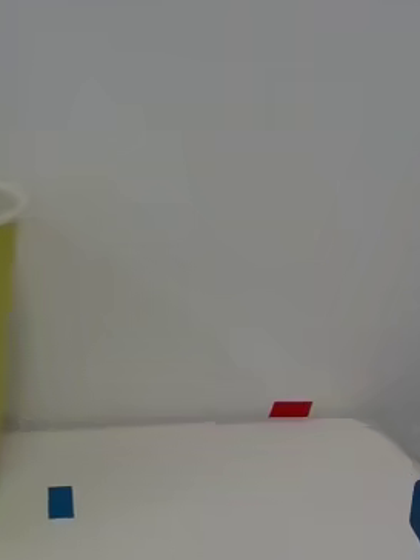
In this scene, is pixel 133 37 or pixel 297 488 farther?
pixel 297 488

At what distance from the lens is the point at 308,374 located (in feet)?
2.00

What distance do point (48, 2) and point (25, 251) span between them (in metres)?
0.18

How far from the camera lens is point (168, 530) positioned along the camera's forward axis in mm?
440

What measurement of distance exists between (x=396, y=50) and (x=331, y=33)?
0.191ft

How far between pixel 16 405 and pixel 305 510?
27.0cm

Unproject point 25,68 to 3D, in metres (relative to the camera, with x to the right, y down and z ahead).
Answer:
(-0.130, -0.148, 0.430)

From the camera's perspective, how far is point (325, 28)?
0.48 meters

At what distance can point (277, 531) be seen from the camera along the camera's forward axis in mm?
455

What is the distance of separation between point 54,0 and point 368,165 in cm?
28.2

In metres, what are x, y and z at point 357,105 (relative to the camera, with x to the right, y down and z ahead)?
(0.120, -0.142, 0.510)

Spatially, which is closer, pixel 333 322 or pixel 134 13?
pixel 134 13

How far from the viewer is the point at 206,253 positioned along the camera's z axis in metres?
0.53

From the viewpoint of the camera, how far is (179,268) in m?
0.53

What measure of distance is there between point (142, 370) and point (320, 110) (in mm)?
273

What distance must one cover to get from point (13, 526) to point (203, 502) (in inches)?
5.89

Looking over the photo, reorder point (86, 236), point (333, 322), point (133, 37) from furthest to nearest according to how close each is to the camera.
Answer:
1. point (333, 322)
2. point (86, 236)
3. point (133, 37)

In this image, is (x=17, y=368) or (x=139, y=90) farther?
(x=17, y=368)

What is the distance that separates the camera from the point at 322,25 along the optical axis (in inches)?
18.77

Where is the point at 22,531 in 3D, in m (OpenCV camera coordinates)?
(-0.136, 0.182, 0.418)

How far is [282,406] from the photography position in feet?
2.03

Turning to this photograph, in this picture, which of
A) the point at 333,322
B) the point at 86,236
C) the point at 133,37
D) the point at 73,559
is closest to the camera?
the point at 73,559

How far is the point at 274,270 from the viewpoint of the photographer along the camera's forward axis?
0.55 m
